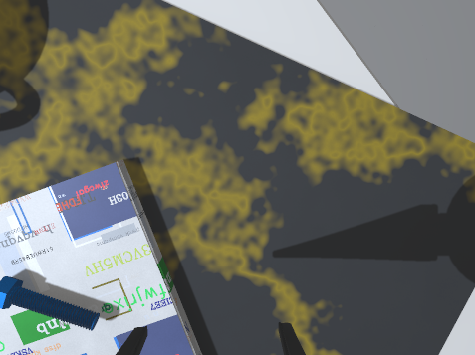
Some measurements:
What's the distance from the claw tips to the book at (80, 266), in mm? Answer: It's 99 mm.
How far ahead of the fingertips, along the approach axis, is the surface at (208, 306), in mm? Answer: Around 69 mm forward.
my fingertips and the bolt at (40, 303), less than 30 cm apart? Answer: yep
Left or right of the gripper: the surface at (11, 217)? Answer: left
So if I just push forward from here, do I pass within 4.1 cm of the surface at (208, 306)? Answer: yep
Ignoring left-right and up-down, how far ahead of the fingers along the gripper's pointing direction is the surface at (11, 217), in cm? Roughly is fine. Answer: I'd say 6 cm.
